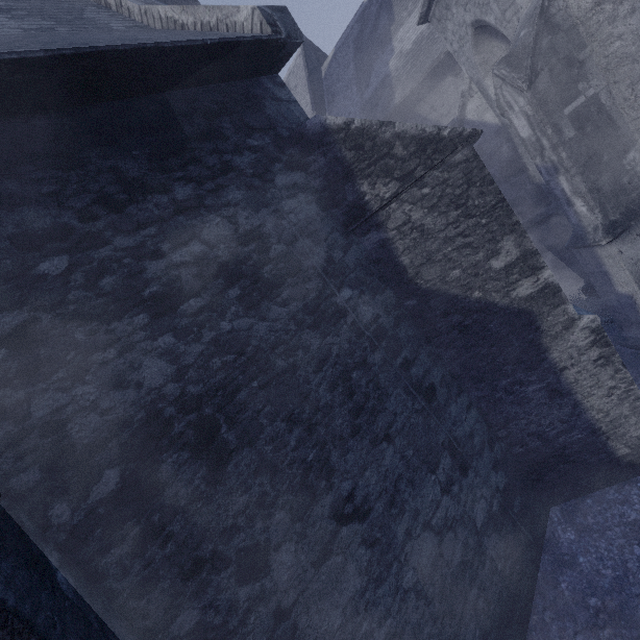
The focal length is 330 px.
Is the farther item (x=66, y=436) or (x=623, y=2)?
(x=623, y=2)

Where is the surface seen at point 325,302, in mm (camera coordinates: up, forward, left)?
(185, 3541, -63)

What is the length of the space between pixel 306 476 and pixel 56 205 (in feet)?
9.39

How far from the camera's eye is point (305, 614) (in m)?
2.58

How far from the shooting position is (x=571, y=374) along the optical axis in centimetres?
415

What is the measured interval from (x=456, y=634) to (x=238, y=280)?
13.1ft

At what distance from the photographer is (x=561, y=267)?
326 inches

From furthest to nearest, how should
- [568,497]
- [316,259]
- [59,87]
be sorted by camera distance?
[568,497] > [316,259] > [59,87]

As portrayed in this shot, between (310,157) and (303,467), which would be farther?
(310,157)

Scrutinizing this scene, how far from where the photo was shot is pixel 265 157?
143 inches

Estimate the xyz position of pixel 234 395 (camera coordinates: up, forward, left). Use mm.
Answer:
(-616, 2735, 702)

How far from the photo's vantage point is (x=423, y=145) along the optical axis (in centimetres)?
361

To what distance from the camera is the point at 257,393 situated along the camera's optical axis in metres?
2.85

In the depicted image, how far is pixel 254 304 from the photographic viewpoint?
3069 millimetres

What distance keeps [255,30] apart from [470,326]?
4134 mm

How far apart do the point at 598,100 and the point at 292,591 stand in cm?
731

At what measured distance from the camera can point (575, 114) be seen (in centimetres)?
492

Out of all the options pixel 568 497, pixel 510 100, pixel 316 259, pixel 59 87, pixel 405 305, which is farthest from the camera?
pixel 510 100

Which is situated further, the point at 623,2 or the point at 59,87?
the point at 623,2

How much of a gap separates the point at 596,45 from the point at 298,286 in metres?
5.79

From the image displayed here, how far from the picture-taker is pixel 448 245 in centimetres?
390

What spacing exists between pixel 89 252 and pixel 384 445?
3114 mm

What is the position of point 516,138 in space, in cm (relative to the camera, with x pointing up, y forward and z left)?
(402, 731, -434)
